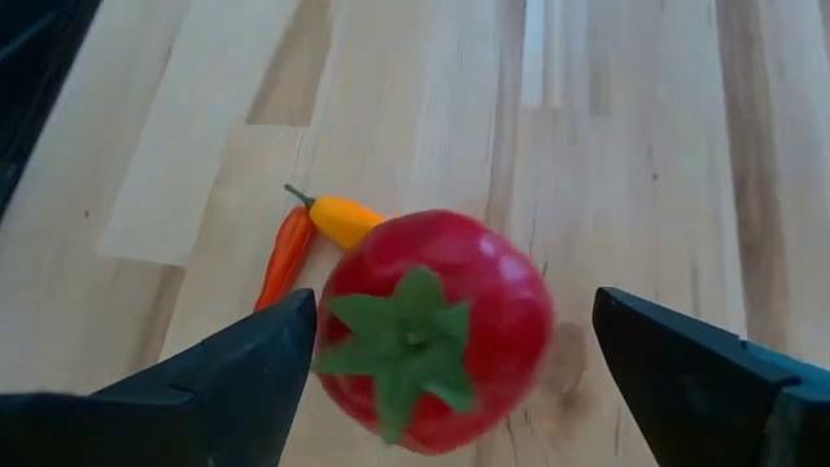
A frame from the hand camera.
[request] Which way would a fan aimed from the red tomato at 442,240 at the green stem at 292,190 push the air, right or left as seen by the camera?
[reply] Left
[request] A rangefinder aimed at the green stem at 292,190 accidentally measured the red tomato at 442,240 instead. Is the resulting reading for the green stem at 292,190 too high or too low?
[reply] Too low
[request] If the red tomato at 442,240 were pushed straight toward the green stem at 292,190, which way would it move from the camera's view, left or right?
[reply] Left
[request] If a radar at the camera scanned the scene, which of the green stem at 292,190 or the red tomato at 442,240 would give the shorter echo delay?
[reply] The red tomato
